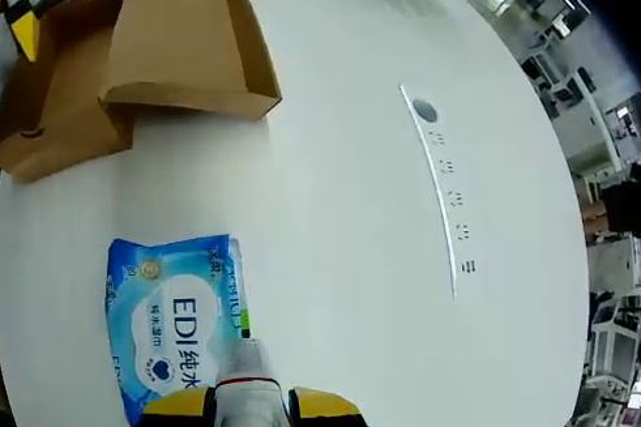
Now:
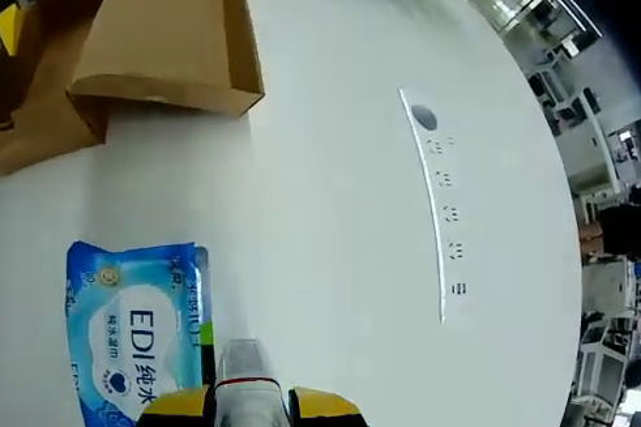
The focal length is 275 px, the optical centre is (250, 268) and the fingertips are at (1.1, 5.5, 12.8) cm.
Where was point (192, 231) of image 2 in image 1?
[219, 227]
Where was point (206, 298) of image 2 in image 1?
[241, 286]
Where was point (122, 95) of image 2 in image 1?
[146, 102]
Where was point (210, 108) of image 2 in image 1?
[229, 112]
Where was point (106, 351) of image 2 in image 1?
[149, 341]
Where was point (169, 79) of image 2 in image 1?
[193, 85]
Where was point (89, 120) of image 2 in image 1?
[118, 126]
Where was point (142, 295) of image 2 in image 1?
[184, 284]
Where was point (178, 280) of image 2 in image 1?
[217, 268]
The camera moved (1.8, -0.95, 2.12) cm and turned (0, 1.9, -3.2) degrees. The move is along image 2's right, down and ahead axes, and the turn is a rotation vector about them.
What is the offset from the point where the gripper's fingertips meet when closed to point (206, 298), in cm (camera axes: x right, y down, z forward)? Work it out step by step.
Match in image 1: (241, 286)
Lens distortion: small
Corrected for the turn = (241, 286) rotated by (0, -1.9, 3.2) degrees = (231, 285)
Disparity in x = 231 − 206 = 25 px
Pixels from centre = 231 − 250 = -19 px
Depth = (focal length × move right − pixels from centre × move ahead) / disparity = (275 × 1.8 − (-19) × 2.12) / 25 = (495 − (-40.28)) / 25 = 535.28 / 25 = 21.4 cm
Right of the camera = (x − centre x) × depth / focal length = (206 − 250) × 21.4 / 275 = -3.4 cm
Down from the camera = (y − centre y) × depth / focal length = (298 − 268) × 21.4 / 275 = 2.3 cm
From the fingertips = (right, down, depth) − fingertips = (-3.4, 2.3, 21.4) − (1.1, 5.5, 12.8) = (-4.5, -3.2, 8.6) cm
Between the fingers? no
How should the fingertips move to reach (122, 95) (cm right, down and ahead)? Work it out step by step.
Match in image 1: (146, 102)
Lens distortion: too large to triangulate
Estimated depth ≈ 16.5 cm
Right of the camera ≈ -9.9 cm
Down from the camera ≈ -13.3 cm
From the fingertips = (right, down, depth) − fingertips = (-9.9, -13.3, 16.5) − (1.1, 5.5, 12.8) = (-11.0, -18.8, 3.7) cm
Between the fingers? no
